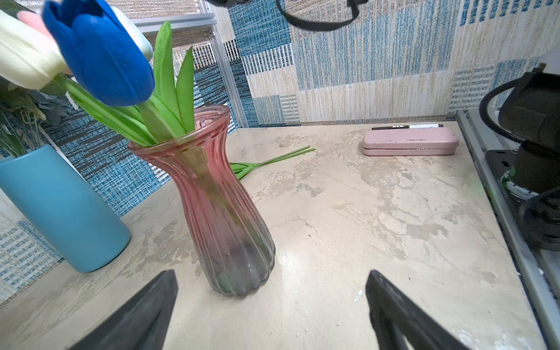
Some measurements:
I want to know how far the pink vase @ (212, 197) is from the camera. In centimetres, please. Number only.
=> 20.2
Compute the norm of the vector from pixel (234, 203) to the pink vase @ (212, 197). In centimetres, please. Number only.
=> 2.8
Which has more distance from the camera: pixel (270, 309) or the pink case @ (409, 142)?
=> pink case @ (409, 142)
